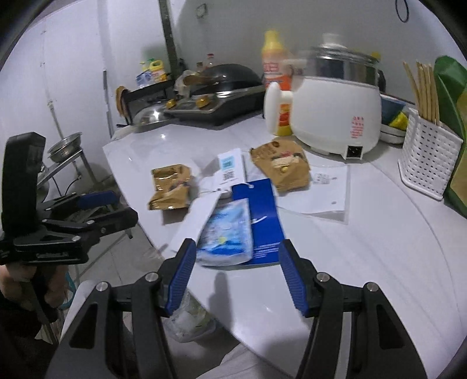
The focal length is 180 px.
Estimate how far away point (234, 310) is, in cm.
12.2
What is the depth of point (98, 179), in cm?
131.6
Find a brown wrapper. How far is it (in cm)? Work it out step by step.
Location: (282, 161)
Opposite edges: (264, 173), (305, 155)
Apparent size = sqrt((305 - 264)^2 + (173 - 155)^2) = 45 px
Physical size ≈ 6.3 cm
Depth = focal length * physical size / apparent size = 180 * 6.3 / 45 = 25.2 cm
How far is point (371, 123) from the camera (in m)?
0.206
